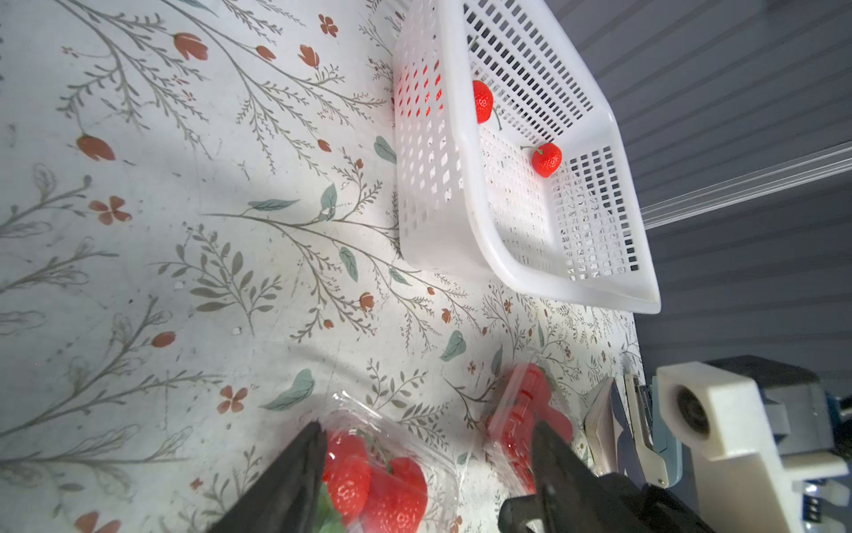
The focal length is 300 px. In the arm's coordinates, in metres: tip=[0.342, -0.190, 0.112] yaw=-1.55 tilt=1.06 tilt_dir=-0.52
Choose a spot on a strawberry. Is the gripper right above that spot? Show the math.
Strawberry: at (395, 509)
Spot straight below the gripper: (305, 418)
Offset right in the picture ≈ 0.032 m
Offset up in the picture ≈ -0.037 m
Picture right, in the arm's axes = (cos(yaw), sin(yaw)) = (cos(-1.55), sin(-1.55)) = (0.021, -1.000)
Picture up, in the arm's axes = (-sin(yaw), cos(yaw)) = (1.000, 0.021)
Move = offset right × picture right + offset up × picture up = 0.032 × (0.021, -1.000) + (-0.037) × (1.000, 0.021) = (-0.036, -0.033) m
Goal = tip + move = (0.342, -0.190) + (-0.036, -0.033) = (0.306, -0.223) m
Length of the move = √((-0.036)² + (-0.033)²) = 0.049 m
Lined up (within 0.02 m)? 0.049 ≥ 0.02, so no
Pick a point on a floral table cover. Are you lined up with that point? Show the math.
Floral table cover: at (211, 291)
Spot straight below the gripper: (305, 418)
Offset right in the picture ≈ -0.055 m
Offset up in the picture ≈ 0.054 m
Picture right, in the arm's axes = (cos(yaw), sin(yaw)) = (cos(-1.55), sin(-1.55)) = (0.021, -1.000)
Picture up, in the arm's axes = (-sin(yaw), cos(yaw)) = (1.000, 0.021)
Move = offset right × picture right + offset up × picture up = -0.055 × (0.021, -1.000) + 0.054 × (1.000, 0.021) = (0.053, 0.056) m
Goal = tip + move = (0.342, -0.190) + (0.053, 0.056) = (0.395, -0.134) m
Length of the move = √(0.053² + 0.056²) = 0.077 m
Lined up (within 0.02 m)? 0.077 ≥ 0.02, so no
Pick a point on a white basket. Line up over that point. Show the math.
White basket: at (554, 234)
Spot straight below the gripper: (305, 418)
Offset right in the picture ≈ 0.319 m
Offset up in the picture ≈ 0.205 m
Picture right, in the arm's axes = (cos(yaw), sin(yaw)) = (cos(-1.55), sin(-1.55)) = (0.021, -1.000)
Picture up, in the arm's axes = (-sin(yaw), cos(yaw)) = (1.000, 0.021)
Move = offset right × picture right + offset up × picture up = 0.319 × (0.021, -1.000) + 0.205 × (1.000, 0.021) = (0.212, -0.315) m
Goal = tip + move = (0.342, -0.190) + (0.212, -0.315) = (0.554, -0.505) m
Length of the move = √(0.212² + (-0.315)²) = 0.380 m
Lined up before moving (within 0.02 m)? 0.380 ≥ 0.02, so no
